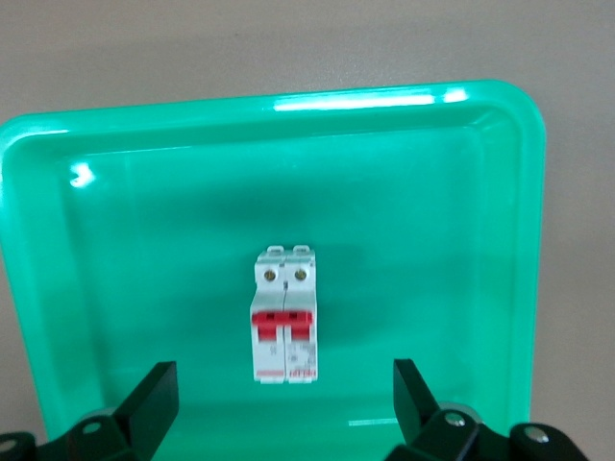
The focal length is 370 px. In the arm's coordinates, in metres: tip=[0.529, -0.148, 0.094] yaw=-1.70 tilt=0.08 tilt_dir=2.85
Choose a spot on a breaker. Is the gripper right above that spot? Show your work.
Breaker: pixel (282, 309)
Where the gripper would land: (290, 327)
Offset right in the image ≈ -0.004 m
Offset up in the image ≈ 0.011 m
Image right, in the arm's axes = (cos(yaw), sin(yaw)) = (cos(-1.70), sin(-1.70)) = (-0.129, -0.992)
Image up, in the arm's axes = (-sin(yaw), cos(yaw)) = (0.992, -0.129)
Move = offset right × image right + offset up × image up = -0.004 × (-0.129, -0.992) + 0.011 × (0.992, -0.129) = (0.011, 0.003) m
Goal = tip + move = (0.529, -0.148) + (0.011, 0.003) = (0.540, -0.145) m
Length of the move = √(0.011² + 0.003²) = 0.011 m
Lined up (within 0.02 m)? 0.011 < 0.02, so yes
